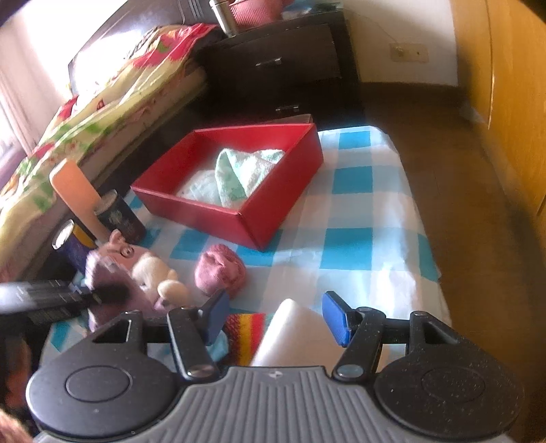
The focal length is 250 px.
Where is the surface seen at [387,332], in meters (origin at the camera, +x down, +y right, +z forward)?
(0.035, 0.040, 0.081)

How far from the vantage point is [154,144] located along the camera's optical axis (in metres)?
0.678

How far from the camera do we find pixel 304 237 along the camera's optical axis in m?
0.300

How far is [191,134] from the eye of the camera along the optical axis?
0.483 metres

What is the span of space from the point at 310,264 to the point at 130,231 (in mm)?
305

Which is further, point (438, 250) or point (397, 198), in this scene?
point (438, 250)

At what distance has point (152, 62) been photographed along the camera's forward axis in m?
0.717

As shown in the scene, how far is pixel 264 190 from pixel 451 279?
451 millimetres

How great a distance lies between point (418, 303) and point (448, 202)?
517mm

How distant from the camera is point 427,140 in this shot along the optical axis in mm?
756

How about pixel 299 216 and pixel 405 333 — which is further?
pixel 299 216

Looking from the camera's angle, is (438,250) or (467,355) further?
(438,250)

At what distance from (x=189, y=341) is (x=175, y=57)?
950mm

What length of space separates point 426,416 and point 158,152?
82.6cm

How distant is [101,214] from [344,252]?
36.4cm

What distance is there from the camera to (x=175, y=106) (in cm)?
72.8

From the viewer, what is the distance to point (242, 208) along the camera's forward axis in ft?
0.858

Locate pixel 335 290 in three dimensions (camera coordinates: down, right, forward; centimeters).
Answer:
(5.4, 5.9, 24.4)

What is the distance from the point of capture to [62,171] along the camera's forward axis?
0.299m

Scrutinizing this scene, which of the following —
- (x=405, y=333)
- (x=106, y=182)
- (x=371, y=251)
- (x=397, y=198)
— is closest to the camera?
(x=405, y=333)

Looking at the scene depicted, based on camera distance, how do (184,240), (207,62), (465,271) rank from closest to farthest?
(184,240), (465,271), (207,62)

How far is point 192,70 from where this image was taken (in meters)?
0.754

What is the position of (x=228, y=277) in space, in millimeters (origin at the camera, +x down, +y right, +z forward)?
(42, -48, 252)
